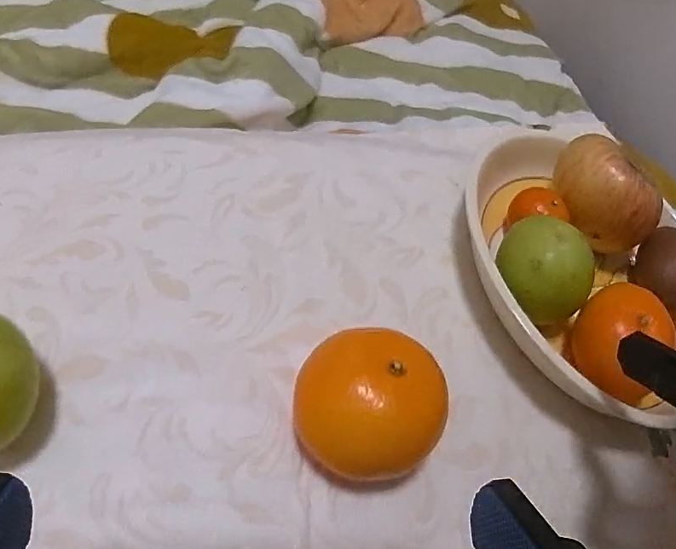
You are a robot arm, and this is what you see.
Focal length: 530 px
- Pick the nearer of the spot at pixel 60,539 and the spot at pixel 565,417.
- Going with the spot at pixel 60,539.
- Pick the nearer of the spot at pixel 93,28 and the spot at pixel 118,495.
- Going with the spot at pixel 118,495.
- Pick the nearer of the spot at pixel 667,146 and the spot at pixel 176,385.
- Going with the spot at pixel 176,385.
